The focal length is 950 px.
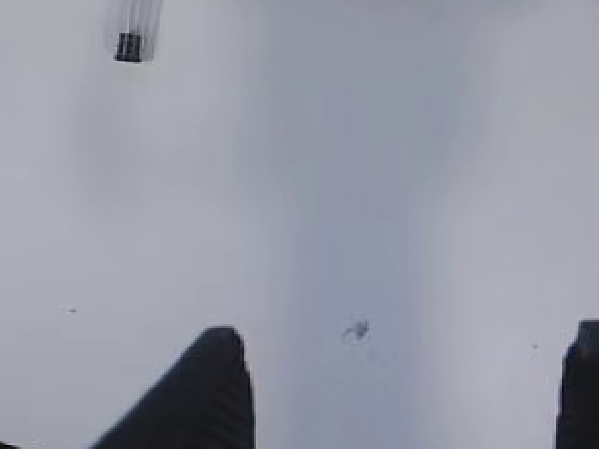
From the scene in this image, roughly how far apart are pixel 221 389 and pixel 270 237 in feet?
0.679

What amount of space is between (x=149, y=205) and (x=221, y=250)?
27 mm

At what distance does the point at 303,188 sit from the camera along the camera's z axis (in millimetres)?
306

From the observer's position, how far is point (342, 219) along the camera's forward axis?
306 mm

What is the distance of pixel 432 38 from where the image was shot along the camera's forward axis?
0.291 metres

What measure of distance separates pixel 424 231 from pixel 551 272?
0.042 m

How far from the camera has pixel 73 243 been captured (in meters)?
0.322

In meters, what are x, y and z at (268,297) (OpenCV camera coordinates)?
(-0.010, 0.023, 0.314)

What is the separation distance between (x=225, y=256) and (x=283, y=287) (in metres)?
0.021

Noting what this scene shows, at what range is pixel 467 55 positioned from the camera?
0.290 meters

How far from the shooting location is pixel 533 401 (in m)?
0.306

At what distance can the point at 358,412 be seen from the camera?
1.038 ft

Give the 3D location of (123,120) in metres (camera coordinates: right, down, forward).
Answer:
(-0.055, -0.033, 0.312)

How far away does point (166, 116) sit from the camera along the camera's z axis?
309 mm

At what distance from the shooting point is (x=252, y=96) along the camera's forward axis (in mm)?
303

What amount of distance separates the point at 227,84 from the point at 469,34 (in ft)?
0.255

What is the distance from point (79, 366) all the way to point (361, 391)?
9.3cm

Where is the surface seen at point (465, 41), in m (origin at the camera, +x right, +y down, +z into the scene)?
(0.051, -0.056, 0.289)
